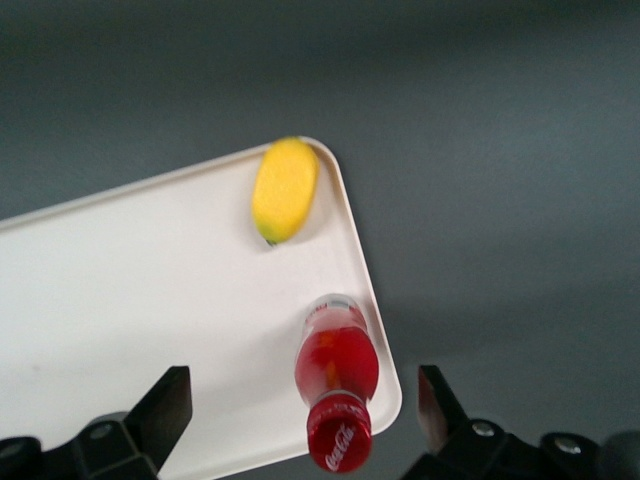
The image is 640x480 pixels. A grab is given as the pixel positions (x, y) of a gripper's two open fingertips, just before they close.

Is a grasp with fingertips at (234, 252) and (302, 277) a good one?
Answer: No

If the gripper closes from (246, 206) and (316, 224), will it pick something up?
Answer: Yes

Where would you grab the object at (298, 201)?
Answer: [[247, 183], [326, 202]]

